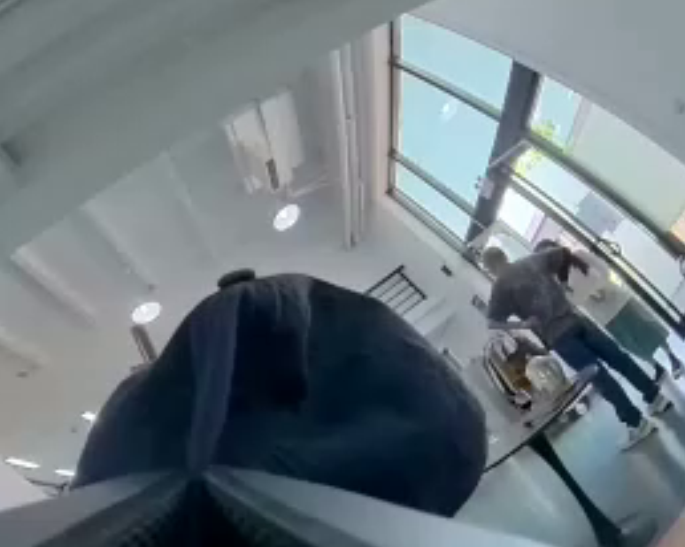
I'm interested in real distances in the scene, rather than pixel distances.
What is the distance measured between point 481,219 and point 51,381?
7048 mm

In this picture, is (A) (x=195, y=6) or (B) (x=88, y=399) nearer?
(A) (x=195, y=6)

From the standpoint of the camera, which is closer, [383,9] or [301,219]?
[383,9]

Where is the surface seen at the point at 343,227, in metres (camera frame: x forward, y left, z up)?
(7.742, -0.039, 0.871)

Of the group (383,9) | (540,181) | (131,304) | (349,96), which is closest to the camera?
(383,9)

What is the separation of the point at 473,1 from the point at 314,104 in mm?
2706

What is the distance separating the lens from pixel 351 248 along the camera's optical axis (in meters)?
7.981

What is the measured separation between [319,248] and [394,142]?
2.531 m

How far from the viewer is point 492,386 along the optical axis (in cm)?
645.0

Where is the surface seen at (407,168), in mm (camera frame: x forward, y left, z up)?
(6385, -1039, 1600)

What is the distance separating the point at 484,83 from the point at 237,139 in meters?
3.084

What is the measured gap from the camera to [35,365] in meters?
5.098

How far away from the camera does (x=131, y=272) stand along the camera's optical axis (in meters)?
5.610

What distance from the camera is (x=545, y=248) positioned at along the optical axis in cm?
324.2

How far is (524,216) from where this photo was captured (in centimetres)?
510.2

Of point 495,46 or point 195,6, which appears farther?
point 495,46

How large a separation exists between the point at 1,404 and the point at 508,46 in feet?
26.983

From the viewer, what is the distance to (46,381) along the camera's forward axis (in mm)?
5208

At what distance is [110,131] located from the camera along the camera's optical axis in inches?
56.04

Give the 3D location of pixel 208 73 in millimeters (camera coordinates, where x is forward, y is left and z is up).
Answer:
(1578, 534, 887)

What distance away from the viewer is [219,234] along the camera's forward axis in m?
6.326

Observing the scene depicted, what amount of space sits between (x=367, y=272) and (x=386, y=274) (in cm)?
34.1

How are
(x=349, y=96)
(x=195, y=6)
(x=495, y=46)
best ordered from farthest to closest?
(x=349, y=96)
(x=495, y=46)
(x=195, y=6)
